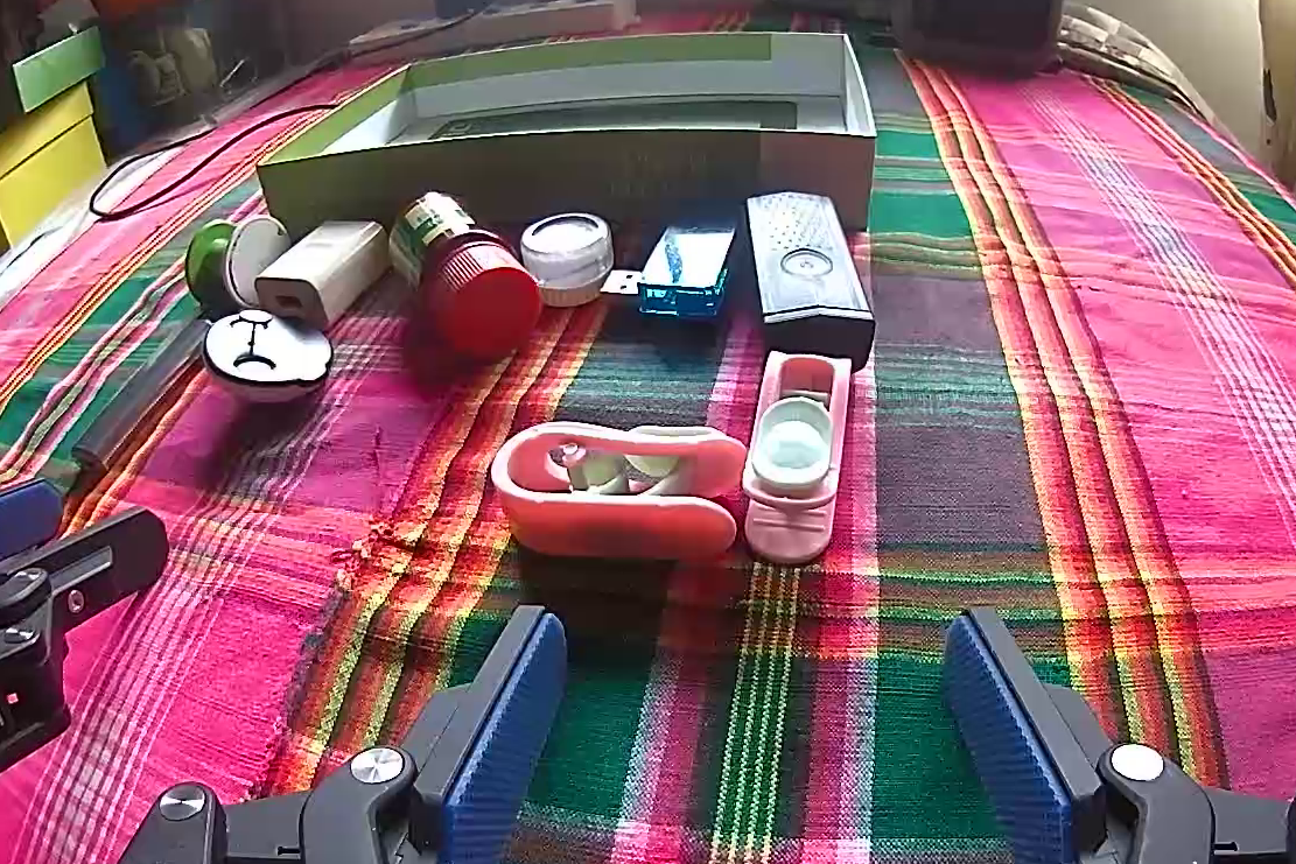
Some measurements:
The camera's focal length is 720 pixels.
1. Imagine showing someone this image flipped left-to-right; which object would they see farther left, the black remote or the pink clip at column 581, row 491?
the black remote
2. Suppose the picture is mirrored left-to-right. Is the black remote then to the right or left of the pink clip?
left
